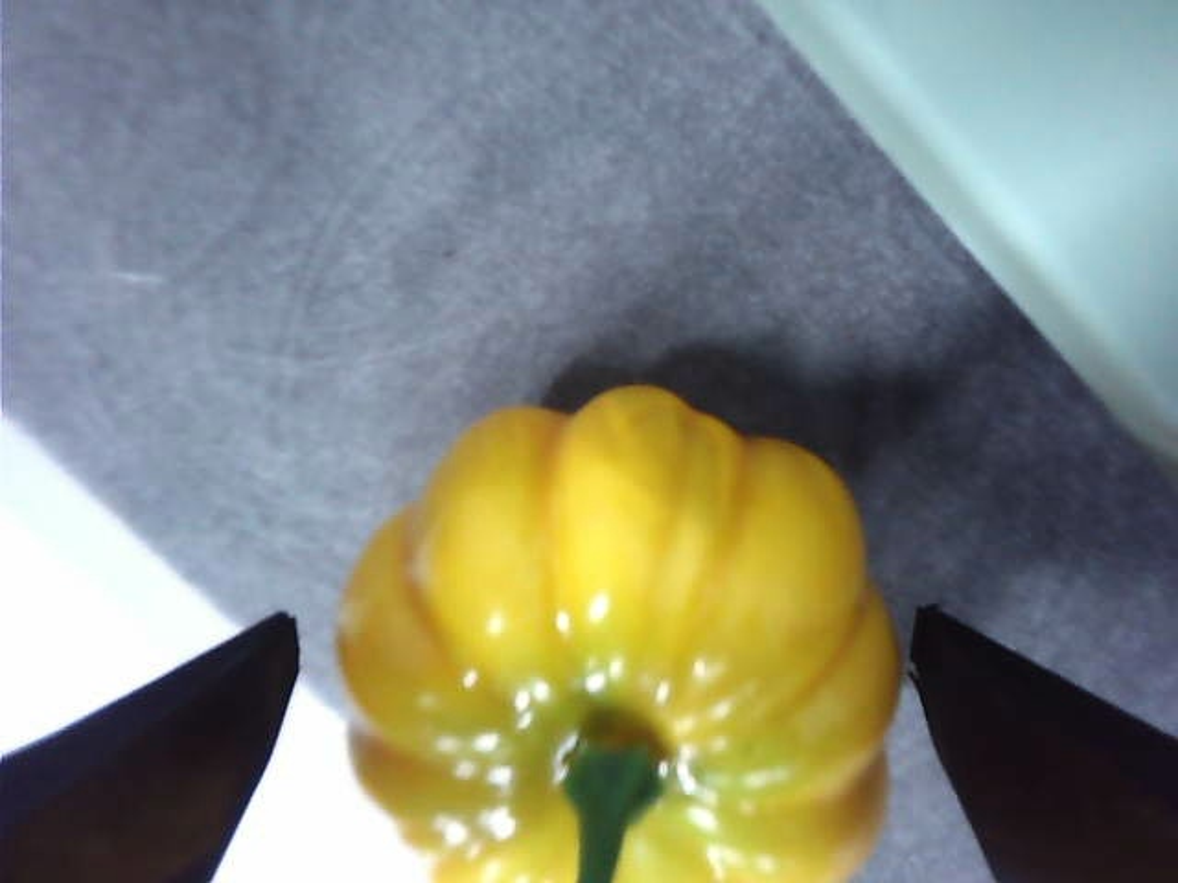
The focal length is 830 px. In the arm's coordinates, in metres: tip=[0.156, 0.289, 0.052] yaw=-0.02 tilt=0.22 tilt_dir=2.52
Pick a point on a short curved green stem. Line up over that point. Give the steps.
Short curved green stem: pixel (612, 782)
Where the gripper would land: (610, 638)
Offset right in the picture ≈ 0.005 m
Offset up in the picture ≈ -0.005 m
Picture right, in the arm's axes = (cos(yaw), sin(yaw)) = (cos(-0.02), sin(-0.02)) = (1.000, -0.020)
Picture up, in the arm's axes = (-sin(yaw), cos(yaw)) = (0.020, 1.000)
Move = offset right × picture right + offset up × picture up = 0.005 × (1.000, -0.020) + (-0.005) × (0.020, 1.000) = (0.005, -0.005) m
Target = tip + move = (0.156, 0.289) + (0.005, -0.005) = (0.161, 0.284) m
Length of the move = √(0.005² + (-0.005)²) = 0.007 m
Lined up to begin with (within 0.02 m)? 0.007 < 0.02, so yes
